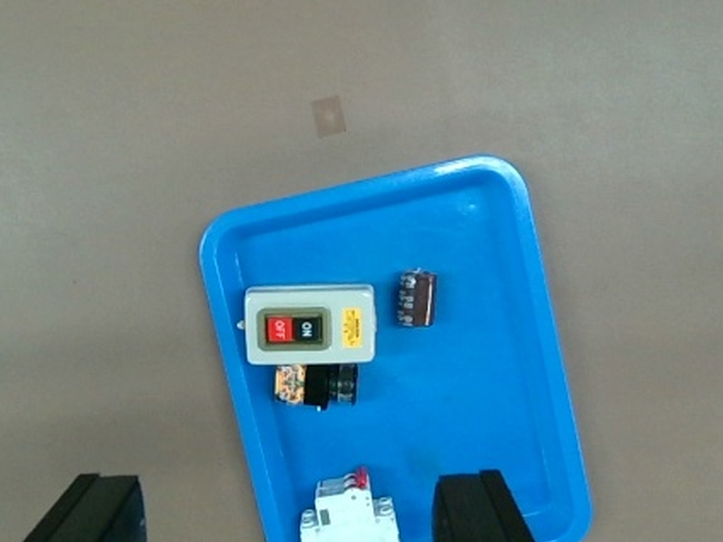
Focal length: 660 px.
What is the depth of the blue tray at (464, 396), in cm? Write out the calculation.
True size ≈ 25.8 cm
Edge pixels: (238, 417), (556, 345)
Size in the image = √((556 − 238)² + (417 − 345)²) = 326 px
Distance from the camera = focal length × true size ÷ size in the image = 660 × 25.8 ÷ 326 = 52.2 cm
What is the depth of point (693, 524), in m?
0.560
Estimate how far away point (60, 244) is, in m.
0.551
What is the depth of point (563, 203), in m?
0.543
